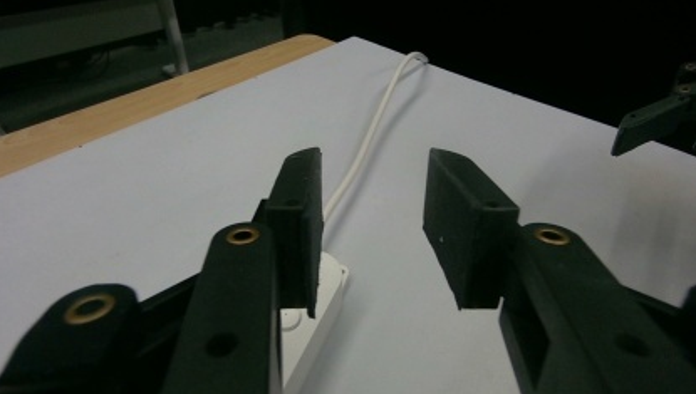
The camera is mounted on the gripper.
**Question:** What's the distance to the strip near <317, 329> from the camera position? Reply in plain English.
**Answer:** Around 189 millimeters.

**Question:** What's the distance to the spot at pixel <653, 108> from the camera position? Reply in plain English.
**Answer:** Depth: 207 millimeters.

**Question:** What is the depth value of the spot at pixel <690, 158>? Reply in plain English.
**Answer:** The depth is 376 millimeters.

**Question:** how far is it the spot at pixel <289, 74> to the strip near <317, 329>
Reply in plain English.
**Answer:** They're about 353 millimeters apart.

